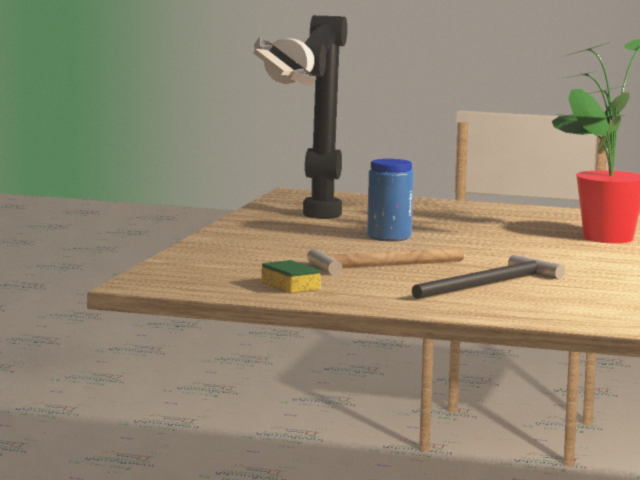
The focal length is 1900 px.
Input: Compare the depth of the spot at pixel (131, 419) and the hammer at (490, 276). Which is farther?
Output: The spot at pixel (131, 419) sits farther back.
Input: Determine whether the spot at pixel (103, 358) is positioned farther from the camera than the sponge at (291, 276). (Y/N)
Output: Y
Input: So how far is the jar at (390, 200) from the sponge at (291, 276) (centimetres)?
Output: Around 50 cm, point to point.
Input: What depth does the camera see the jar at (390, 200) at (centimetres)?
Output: Depth: 366 cm.
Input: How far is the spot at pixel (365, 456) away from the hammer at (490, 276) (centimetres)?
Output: They're about 169 cm apart.
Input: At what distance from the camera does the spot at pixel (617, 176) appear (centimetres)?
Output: About 373 cm from the camera.
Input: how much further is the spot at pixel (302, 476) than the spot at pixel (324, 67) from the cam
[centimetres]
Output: That's about 105 cm.
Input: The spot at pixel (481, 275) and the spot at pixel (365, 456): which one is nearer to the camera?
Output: The spot at pixel (481, 275) is nearer the lens.
